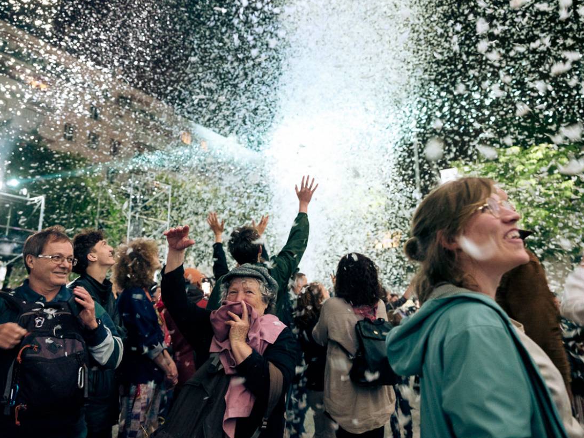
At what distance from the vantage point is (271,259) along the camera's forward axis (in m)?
3.93

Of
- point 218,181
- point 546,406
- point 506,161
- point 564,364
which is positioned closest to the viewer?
point 546,406

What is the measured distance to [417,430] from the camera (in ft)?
20.0

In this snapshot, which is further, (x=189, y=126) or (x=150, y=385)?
(x=189, y=126)

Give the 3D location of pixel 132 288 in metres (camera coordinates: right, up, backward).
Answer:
(-1.59, -0.70, -4.35)

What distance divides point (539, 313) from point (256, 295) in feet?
5.19

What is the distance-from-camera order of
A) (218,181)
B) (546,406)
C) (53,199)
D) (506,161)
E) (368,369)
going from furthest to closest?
(218,181) → (53,199) → (506,161) → (368,369) → (546,406)

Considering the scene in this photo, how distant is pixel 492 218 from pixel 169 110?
5612 centimetres

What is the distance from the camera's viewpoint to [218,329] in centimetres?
255

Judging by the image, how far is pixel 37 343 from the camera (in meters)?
2.41

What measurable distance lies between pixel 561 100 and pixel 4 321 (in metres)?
16.8

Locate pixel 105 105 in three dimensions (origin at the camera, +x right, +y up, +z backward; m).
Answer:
(-19.60, 11.94, -45.44)

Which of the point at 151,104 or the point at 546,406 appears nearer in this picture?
the point at 546,406

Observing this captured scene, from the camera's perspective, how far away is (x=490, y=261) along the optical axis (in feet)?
5.51

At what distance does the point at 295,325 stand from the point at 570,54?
45.3ft

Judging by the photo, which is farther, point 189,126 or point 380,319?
point 189,126

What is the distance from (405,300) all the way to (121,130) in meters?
45.5

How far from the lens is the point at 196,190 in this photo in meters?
37.7

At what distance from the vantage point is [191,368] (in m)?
4.17

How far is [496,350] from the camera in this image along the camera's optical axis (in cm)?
132

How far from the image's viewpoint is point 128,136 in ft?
152

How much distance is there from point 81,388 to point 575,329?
14.8 ft

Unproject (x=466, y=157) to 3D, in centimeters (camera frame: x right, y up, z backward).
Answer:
(880, 311, -2206)
